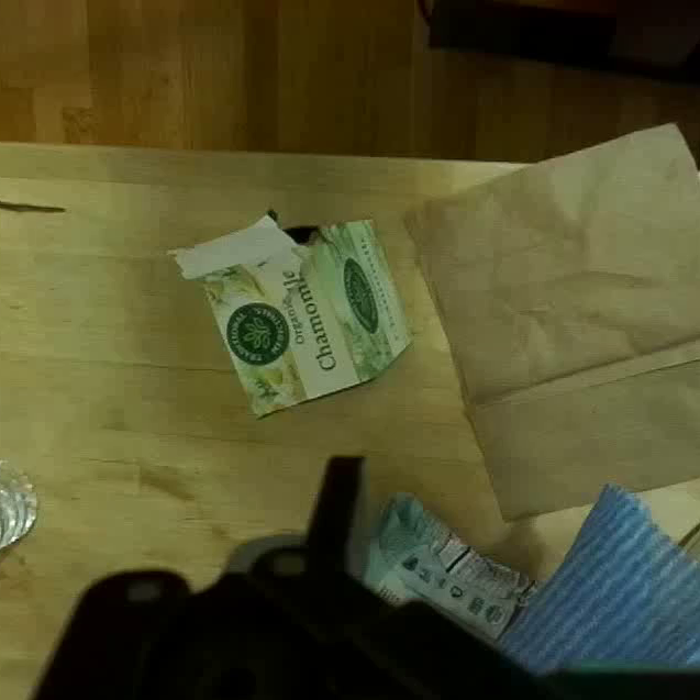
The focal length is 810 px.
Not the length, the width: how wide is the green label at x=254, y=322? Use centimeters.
3.2 cm

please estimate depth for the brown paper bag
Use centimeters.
47.5 cm

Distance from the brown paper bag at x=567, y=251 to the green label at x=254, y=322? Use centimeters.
19.1 cm

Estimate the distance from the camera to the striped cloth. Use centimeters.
31.7 cm

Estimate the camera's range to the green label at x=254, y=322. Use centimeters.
39.8 cm

